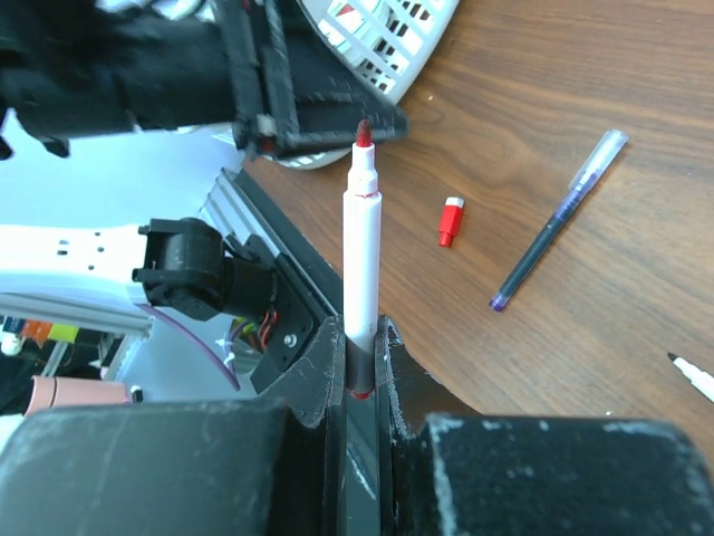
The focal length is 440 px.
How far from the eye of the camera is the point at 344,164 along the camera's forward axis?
0.490 metres

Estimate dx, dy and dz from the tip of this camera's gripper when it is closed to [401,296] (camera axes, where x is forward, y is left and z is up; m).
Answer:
(0.234, -0.032, -0.001)

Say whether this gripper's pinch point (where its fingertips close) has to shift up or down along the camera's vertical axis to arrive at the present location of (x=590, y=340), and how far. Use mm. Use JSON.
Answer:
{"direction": "down", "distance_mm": 22}

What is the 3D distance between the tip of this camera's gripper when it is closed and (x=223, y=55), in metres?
0.172

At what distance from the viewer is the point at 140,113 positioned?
0.232m

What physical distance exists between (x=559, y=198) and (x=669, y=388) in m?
0.138

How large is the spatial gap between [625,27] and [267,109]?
258 mm

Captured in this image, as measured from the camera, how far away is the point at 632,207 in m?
0.270

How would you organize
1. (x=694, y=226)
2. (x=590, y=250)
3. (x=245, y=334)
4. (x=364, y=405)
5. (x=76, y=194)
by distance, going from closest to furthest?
(x=694, y=226) < (x=590, y=250) < (x=364, y=405) < (x=245, y=334) < (x=76, y=194)

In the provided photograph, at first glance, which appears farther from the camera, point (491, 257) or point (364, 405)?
point (364, 405)

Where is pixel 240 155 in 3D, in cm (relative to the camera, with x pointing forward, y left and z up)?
(70.9, 20.3, 19.3)

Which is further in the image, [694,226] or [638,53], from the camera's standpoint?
[638,53]

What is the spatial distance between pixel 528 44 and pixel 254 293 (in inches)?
13.60

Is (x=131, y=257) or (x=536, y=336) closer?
(x=536, y=336)

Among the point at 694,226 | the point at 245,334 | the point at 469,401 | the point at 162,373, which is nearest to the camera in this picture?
the point at 694,226

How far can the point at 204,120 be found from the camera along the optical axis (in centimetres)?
24.7

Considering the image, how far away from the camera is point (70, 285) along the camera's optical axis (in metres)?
0.387

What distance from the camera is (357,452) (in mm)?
366

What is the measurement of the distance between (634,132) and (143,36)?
29.4 cm

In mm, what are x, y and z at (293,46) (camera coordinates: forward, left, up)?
(237, 39, 124)

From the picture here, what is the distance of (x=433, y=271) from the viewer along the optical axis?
0.366 m

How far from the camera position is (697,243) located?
241mm

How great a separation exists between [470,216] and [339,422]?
30.3 centimetres

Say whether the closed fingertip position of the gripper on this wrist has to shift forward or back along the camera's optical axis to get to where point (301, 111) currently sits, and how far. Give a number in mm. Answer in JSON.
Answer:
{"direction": "forward", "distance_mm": 94}

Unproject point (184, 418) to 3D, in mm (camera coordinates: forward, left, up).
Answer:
(34, 14, -11)

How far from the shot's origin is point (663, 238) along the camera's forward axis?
0.254 metres

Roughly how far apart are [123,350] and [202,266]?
53.4 cm
